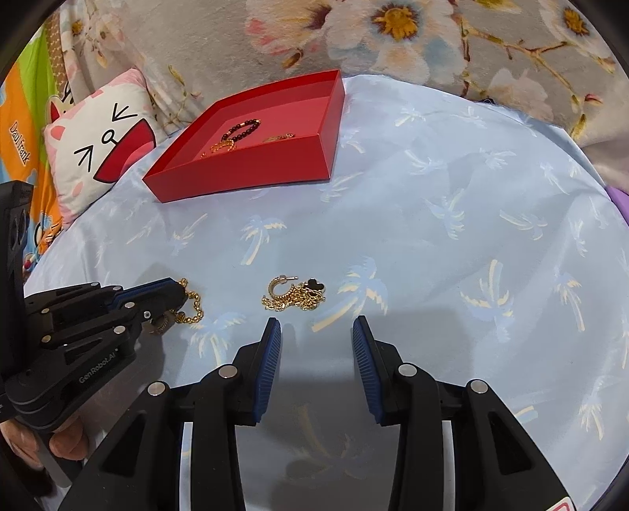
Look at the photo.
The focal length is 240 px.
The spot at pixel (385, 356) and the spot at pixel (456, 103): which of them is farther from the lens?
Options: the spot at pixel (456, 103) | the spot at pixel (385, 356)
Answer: the spot at pixel (456, 103)
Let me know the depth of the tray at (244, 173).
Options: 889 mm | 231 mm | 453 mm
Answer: 231 mm
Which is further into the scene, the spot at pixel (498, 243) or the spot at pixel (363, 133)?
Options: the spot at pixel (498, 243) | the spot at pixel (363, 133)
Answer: the spot at pixel (363, 133)
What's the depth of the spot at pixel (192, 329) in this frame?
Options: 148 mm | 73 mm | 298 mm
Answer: 148 mm
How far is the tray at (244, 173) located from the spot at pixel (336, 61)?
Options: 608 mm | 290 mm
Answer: 290 mm
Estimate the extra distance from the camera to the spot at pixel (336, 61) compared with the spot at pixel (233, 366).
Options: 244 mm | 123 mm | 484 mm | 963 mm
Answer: 244 mm
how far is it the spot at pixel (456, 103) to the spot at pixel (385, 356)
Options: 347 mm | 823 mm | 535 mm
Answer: 347 mm
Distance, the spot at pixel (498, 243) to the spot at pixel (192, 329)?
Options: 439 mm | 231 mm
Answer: 231 mm
